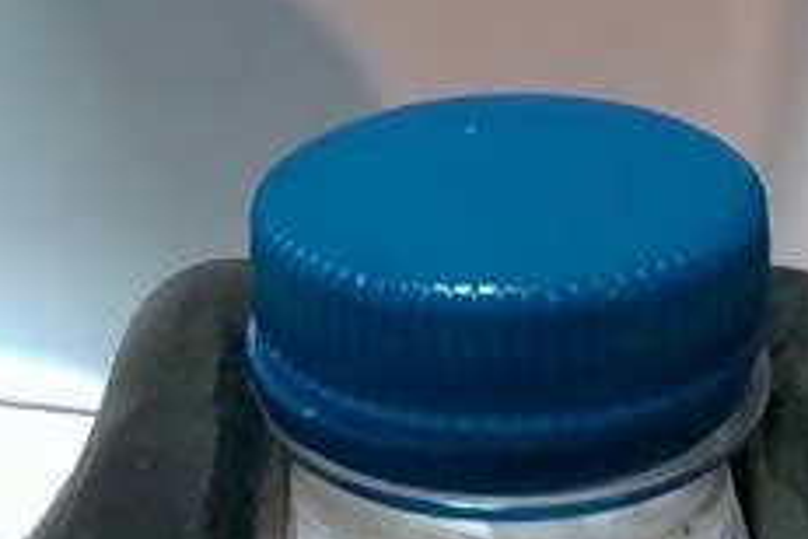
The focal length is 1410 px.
How wide does the hand have to open to take the blue cap seen at x=508, y=292 (mm)?

27 millimetres.

How far from the camera would you say the blue cap seen at x=508, y=292 is (mm)?

67 millimetres.

